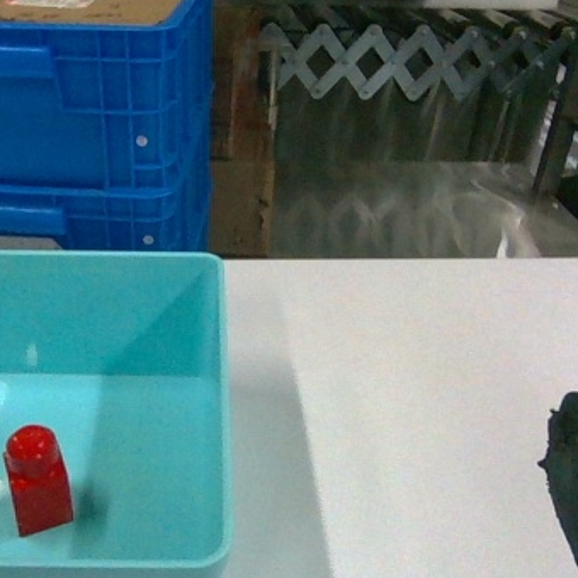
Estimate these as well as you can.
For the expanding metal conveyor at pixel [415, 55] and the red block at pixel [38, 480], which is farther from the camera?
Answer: expanding metal conveyor
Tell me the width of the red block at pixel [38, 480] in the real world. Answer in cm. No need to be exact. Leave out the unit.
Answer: 3
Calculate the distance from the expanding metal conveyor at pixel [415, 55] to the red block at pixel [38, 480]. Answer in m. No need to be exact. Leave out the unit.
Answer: 1.40
